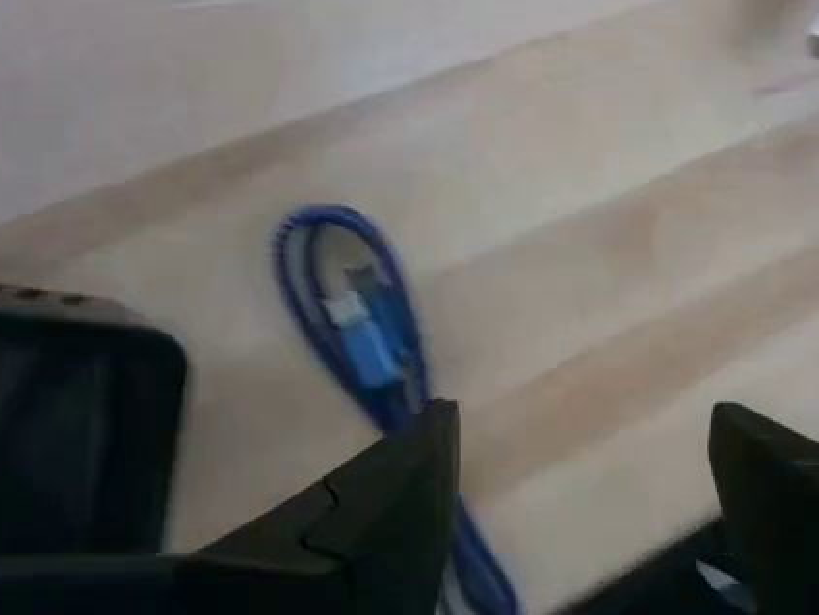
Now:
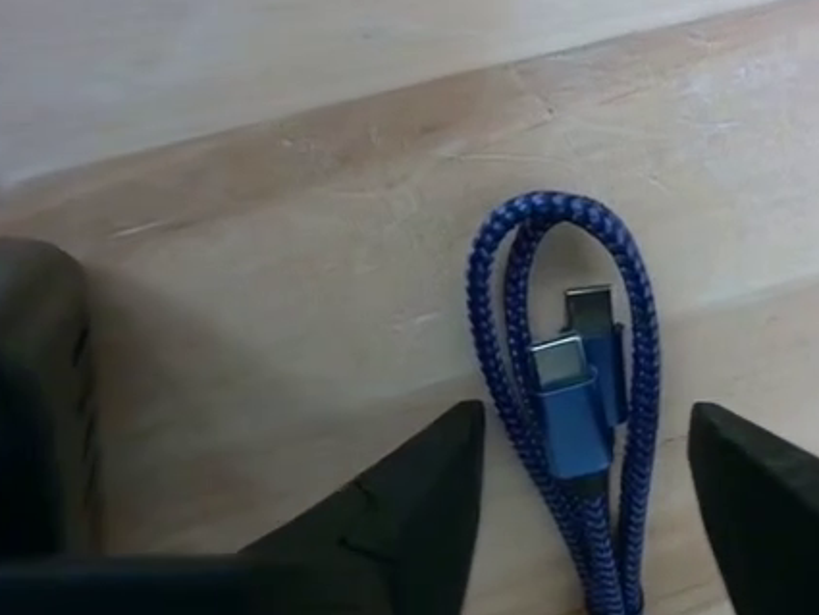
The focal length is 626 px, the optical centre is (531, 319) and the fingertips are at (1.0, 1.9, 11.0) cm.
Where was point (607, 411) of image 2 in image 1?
[392, 341]
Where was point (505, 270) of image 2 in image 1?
[303, 260]
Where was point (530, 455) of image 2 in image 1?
[344, 375]
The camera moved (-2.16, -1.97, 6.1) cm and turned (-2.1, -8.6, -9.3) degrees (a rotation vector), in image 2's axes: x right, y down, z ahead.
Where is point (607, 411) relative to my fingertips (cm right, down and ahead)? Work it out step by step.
In image 1: (392, 341)
Lens distortion: small
Without the rotation = (392, 341) rotated by (2.1, 8.6, 9.3) degrees = (488, 303)
Parallax in x = 488 - 607 = -119 px
Pixels from centre = 488 - 531 = -43 px
Depth = (focal length · move right - pixels from centre · move ahead) / parallax = (626 · (-2.16) - (-43) · 6.1) / (-119) = (-1352.16 - (-262.3)) / (-119) = -1089.86 / (-119) = 9.2 cm
Right of the camera = (x - centre x) · depth / focal length = (607 - 531) · 9.2 / 626 = 1.1 cm
Down from the camera = (y - centre y) · depth / focal length = (411 - 319) · 9.2 / 626 = 1.4 cm
From the fingertips = (right, down, depth) - fingertips = (1.1, 1.4, 9.2) - (1.0, 1.9, 11.0) = (0.1, -0.5, -1.8) cm
Between the fingers? maybe
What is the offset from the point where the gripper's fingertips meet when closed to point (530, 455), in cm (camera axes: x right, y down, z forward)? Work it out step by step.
In image 1: (344, 375)
Lens distortion: small
Without the rotation = (344, 375) rotated by (2.1, 8.6, 9.3) degrees = (438, 328)
Parallax in y = 328 - 455 = -127 px
Pixels from centre = 328 - 319 = 9 px
Depth = (focal length · move down - pixels from centre · move ahead) / parallax = (626 · (-1.97) - 9 · 6.1) / (-127) = (-1233.22 - 54.9) / (-127) = -1288.12 / (-127) = 10.1 cm
Right of the camera = (x - centre x) · depth / focal length = (530 - 531) · 10.1 / 626 = 0.0 cm
Down from the camera = (y - centre y) · depth / focal length = (455 - 319) · 10.1 / 626 = 2.2 cm
From the fingertips = (right, down, depth) - fingertips = (0.0, 2.2, 10.1) - (1.0, 1.9, 11.0) = (-1.0, 0.3, -0.9) cm
Between the fingers? yes
